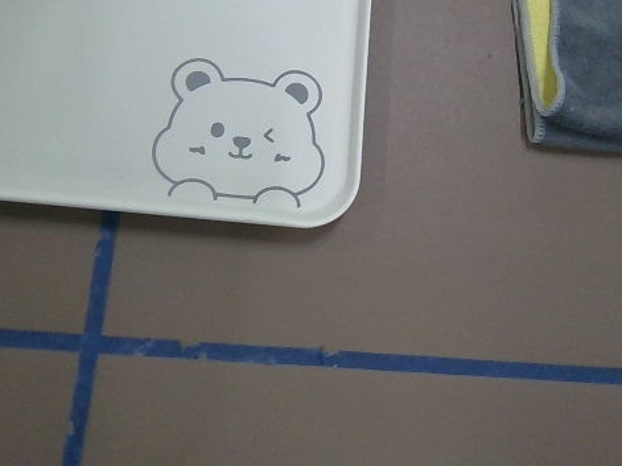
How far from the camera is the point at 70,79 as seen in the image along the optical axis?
0.370 meters

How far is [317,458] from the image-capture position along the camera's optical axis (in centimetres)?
34.5

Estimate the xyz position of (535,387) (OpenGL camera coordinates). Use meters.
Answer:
(0.134, -0.093, -0.364)

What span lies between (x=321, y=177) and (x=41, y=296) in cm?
17.0

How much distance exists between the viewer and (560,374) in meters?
0.366

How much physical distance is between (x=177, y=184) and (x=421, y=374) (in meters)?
0.181

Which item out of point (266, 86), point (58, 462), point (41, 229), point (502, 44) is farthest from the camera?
point (502, 44)

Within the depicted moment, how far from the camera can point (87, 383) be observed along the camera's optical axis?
1.119 feet

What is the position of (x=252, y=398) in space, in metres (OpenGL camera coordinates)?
(-0.032, -0.092, -0.348)

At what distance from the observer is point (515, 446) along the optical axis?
35.6cm

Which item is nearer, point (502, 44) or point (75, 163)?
point (75, 163)

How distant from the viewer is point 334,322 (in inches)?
14.16

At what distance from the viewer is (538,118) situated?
0.389 metres

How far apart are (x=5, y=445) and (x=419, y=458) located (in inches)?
8.69

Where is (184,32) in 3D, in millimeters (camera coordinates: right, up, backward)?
(-79, 126, -382)

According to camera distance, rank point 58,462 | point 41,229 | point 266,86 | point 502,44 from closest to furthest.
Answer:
point 58,462 < point 41,229 < point 266,86 < point 502,44

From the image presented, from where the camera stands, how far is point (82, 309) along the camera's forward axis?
0.348m

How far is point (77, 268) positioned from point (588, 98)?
0.333 metres

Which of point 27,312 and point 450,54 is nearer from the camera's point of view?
point 27,312

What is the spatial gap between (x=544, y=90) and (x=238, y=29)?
0.667 feet

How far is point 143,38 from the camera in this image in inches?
14.93

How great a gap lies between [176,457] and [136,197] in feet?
0.476

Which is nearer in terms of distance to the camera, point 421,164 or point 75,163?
point 75,163
